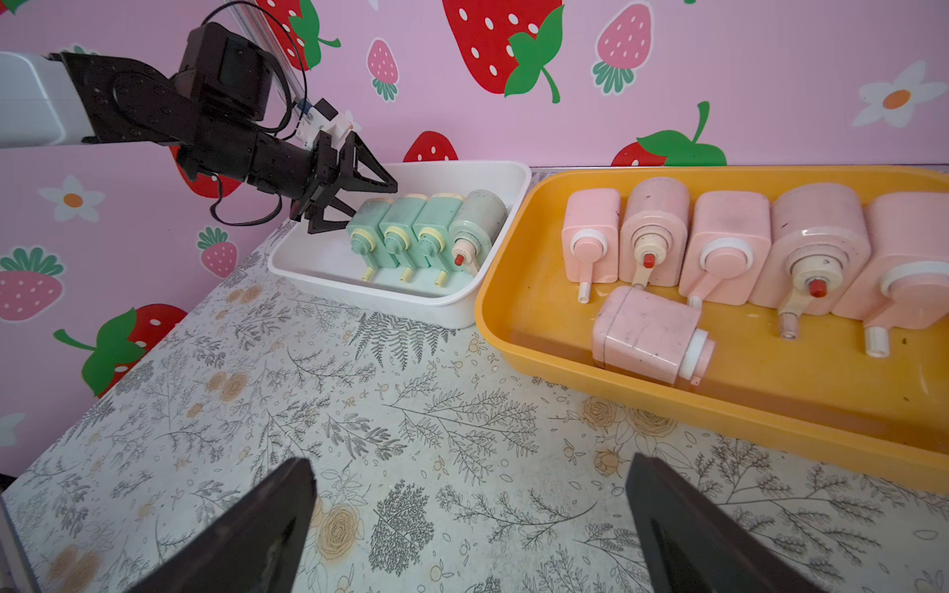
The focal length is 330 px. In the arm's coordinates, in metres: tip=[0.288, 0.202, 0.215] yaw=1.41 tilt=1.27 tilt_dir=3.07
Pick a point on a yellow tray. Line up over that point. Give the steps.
Yellow tray: at (805, 396)
Where the gripper would land: (547, 583)
Gap right in the picture ≈ 0.214 m
Gap up in the picture ≈ 0.100 m
Picture right, in the arm's axes = (cos(yaw), sin(yaw)) = (cos(1.41), sin(1.41)) = (0.160, 0.987)
Picture up, in the arm's axes = (-sin(yaw), cos(yaw)) = (-0.987, 0.160)
Move = gap right × picture right + gap up × picture up = 0.214 × (0.160, 0.987) + 0.100 × (-0.987, 0.160) = (-0.064, 0.227) m
Goal = tip + move = (0.288, 0.202) + (-0.064, 0.227) = (0.224, 0.429) m
Distance to move = √((-0.064)² + 0.227²) = 0.236 m
Lined up already (within 0.02 m)? 0.236 ≥ 0.02, so no
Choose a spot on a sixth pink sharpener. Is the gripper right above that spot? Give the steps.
Sixth pink sharpener: at (650, 340)
Where the gripper would land: (547, 583)
Gap right in the picture ≈ 0.099 m
Gap up in the picture ≈ 0.113 m
Picture right, in the arm's axes = (cos(yaw), sin(yaw)) = (cos(1.41), sin(1.41)) = (0.160, 0.987)
Picture up, in the arm's axes = (-sin(yaw), cos(yaw)) = (-0.987, 0.160)
Move = gap right × picture right + gap up × picture up = 0.099 × (0.160, 0.987) + 0.113 × (-0.987, 0.160) = (-0.096, 0.116) m
Goal = tip + move = (0.288, 0.202) + (-0.096, 0.116) = (0.192, 0.318) m
Distance to move = √((-0.096)² + 0.116²) = 0.151 m
Lined up (within 0.02 m)? 0.151 ≥ 0.02, so no
